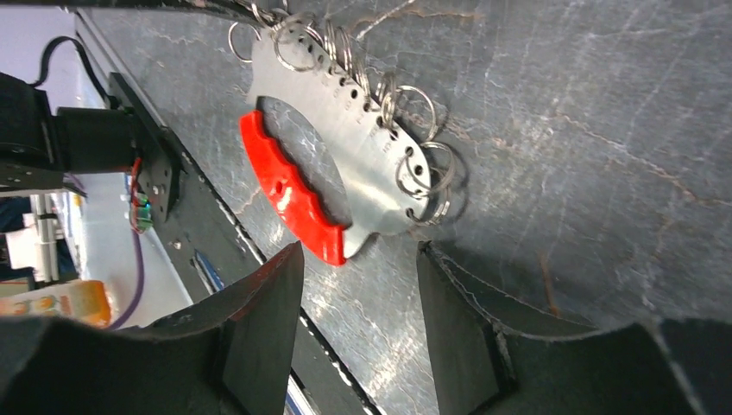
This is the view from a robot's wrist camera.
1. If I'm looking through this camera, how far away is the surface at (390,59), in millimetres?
Its depth is about 153 millimetres.
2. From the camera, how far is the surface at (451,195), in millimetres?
Approximately 142 millimetres.
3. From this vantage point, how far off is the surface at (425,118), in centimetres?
The surface at (425,118) sits about 14.5 centimetres away.
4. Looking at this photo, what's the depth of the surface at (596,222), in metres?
The camera is 0.109 metres from the surface at (596,222).
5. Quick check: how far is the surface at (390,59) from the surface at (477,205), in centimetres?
7.0 centimetres or so.
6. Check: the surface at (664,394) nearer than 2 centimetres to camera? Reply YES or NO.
NO
